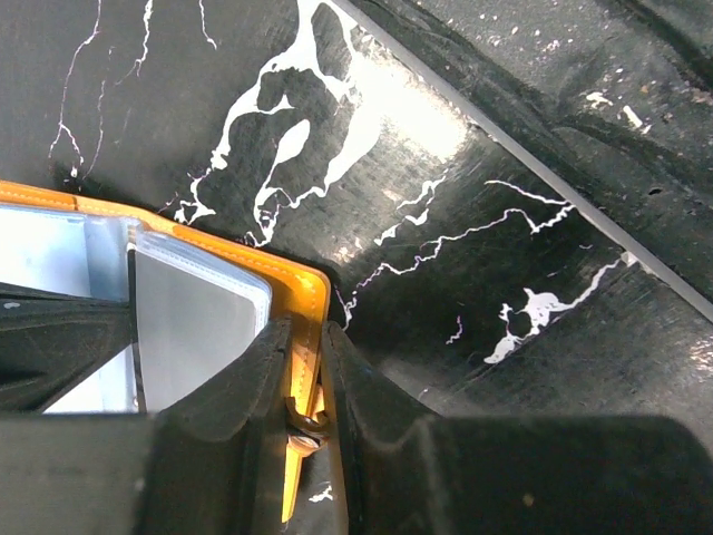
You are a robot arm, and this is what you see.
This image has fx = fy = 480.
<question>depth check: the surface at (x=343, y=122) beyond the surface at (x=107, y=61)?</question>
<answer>no</answer>
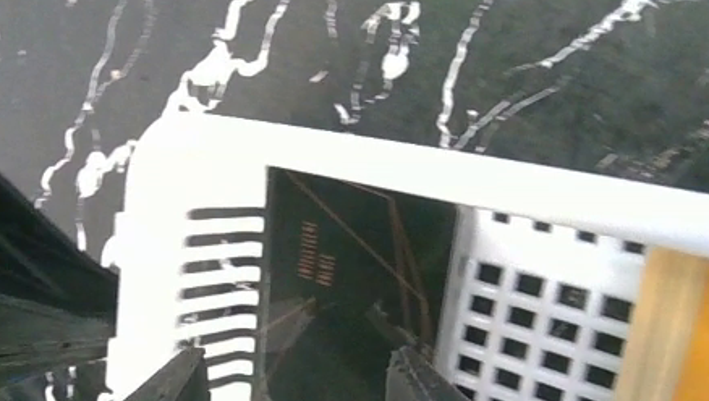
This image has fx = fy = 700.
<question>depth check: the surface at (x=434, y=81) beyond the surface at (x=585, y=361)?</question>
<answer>yes</answer>
